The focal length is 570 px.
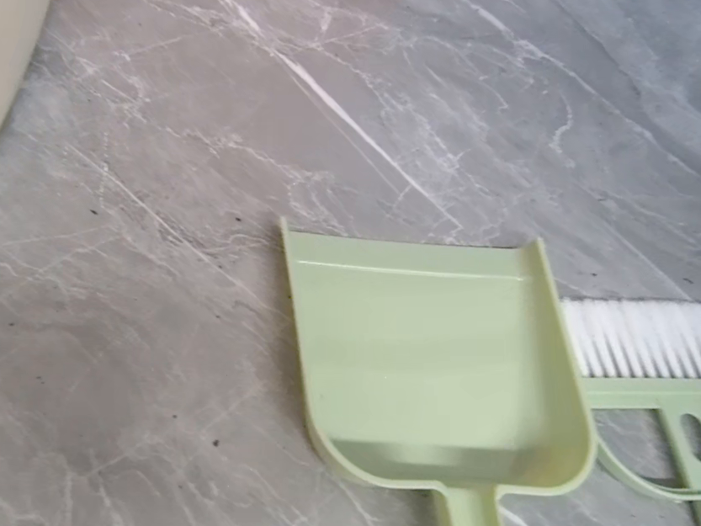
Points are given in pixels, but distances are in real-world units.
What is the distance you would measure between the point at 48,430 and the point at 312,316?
0.411ft

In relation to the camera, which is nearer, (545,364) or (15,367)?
(15,367)

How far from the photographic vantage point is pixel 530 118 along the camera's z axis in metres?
0.36

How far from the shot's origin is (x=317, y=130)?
0.31 meters

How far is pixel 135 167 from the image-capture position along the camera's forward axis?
0.864 feet

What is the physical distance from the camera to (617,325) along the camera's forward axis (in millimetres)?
323

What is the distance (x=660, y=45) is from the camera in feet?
1.41

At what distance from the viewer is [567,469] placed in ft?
0.86

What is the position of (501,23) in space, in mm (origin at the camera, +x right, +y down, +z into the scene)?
(85, -136, 392)

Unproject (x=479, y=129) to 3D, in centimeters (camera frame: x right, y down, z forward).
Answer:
(6.5, -6.8, 34.9)

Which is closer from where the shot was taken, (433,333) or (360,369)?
(360,369)

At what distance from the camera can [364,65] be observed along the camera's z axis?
34.1cm

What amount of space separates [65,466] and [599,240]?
0.29 metres

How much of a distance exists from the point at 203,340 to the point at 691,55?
0.36 metres

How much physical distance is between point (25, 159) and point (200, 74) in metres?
0.10

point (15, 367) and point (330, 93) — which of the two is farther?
point (330, 93)

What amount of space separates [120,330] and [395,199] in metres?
0.15

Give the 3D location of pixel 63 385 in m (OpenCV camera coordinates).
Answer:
(-0.118, 0.047, 0.211)

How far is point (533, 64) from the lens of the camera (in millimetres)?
385

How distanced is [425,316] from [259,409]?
92mm

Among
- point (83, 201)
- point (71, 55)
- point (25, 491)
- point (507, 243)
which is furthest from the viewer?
point (507, 243)

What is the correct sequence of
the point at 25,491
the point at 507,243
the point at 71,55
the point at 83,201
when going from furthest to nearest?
the point at 507,243 → the point at 71,55 → the point at 83,201 → the point at 25,491

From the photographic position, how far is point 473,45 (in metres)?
0.38
